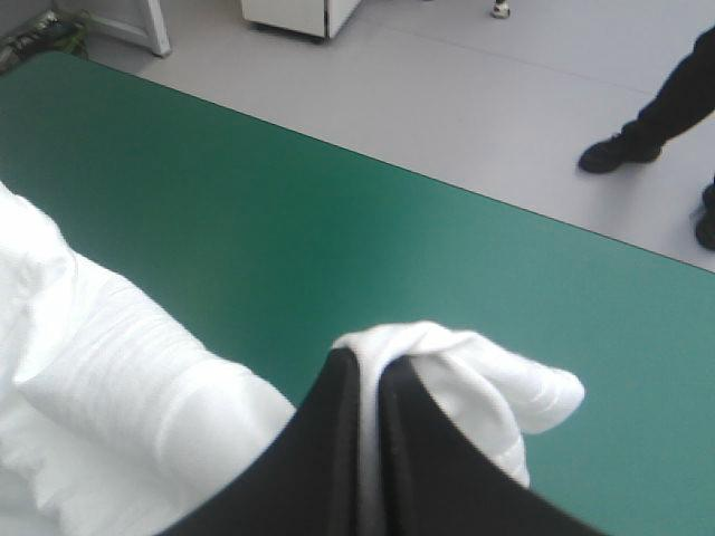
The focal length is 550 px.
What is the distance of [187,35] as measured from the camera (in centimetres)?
236.3

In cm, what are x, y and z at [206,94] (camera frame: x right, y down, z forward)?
(-57.0, -56.1, 210.4)

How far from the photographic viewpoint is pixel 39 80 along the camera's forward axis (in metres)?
0.844

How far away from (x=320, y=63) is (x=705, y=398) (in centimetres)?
200.6

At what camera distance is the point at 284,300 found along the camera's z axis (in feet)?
1.963

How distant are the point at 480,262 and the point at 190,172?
1.274 ft

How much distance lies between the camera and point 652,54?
2.404 m

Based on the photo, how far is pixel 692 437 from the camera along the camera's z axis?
51.9 cm

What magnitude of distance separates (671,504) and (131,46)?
240.1 cm

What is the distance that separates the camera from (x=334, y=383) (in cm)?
10.0

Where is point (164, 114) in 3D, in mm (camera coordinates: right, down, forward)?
(-277, -184, 801)

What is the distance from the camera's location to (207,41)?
233.8 centimetres

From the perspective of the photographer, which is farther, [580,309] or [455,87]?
[455,87]

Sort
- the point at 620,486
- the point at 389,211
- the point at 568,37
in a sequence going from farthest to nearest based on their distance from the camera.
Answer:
1. the point at 568,37
2. the point at 389,211
3. the point at 620,486

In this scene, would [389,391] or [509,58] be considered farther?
[509,58]

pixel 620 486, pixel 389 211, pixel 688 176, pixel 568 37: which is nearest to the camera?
pixel 620 486

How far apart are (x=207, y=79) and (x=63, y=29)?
60.4cm

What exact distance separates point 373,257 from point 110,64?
1.984m

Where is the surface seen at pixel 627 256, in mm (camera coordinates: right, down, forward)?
(319, 17, 655)

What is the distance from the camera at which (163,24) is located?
2175 millimetres

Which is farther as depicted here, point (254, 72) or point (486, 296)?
point (254, 72)

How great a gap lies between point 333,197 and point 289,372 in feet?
0.816

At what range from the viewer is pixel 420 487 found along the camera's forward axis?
0.069 m
